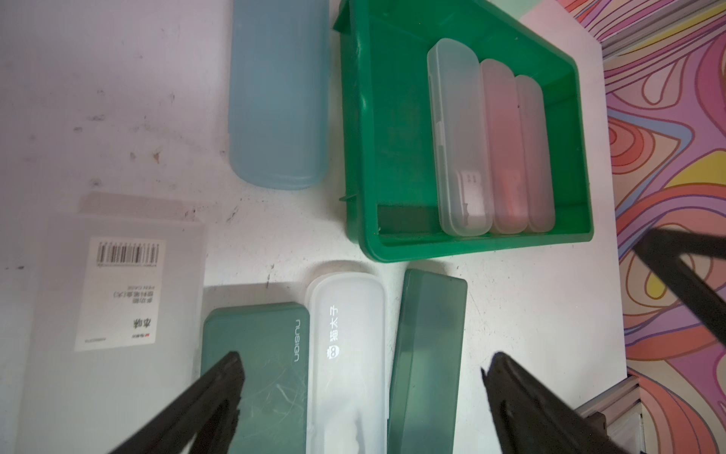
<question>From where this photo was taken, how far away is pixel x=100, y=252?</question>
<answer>Approx. 135 millimeters</answer>
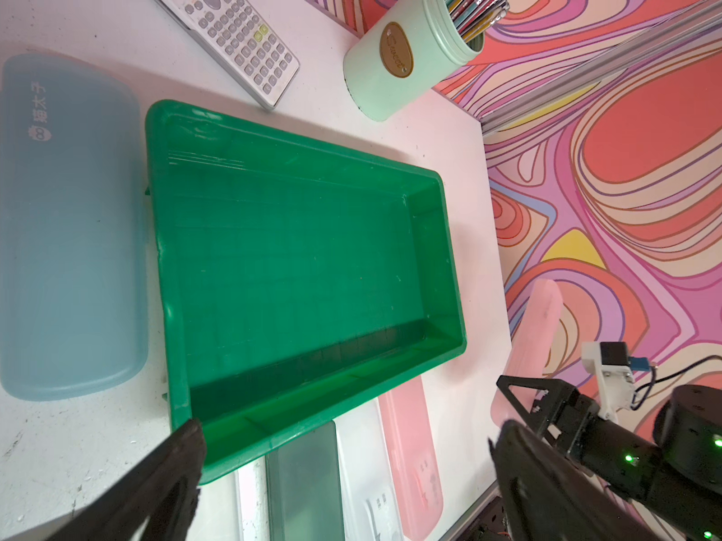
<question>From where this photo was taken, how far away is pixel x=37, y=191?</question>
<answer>Approx. 184 millimeters</answer>
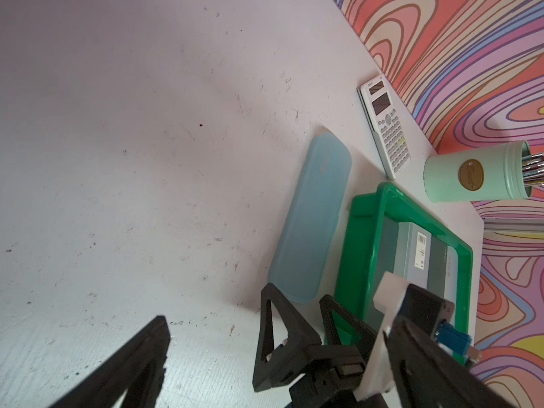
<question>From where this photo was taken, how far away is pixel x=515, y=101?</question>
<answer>Approx. 425 millimeters</answer>
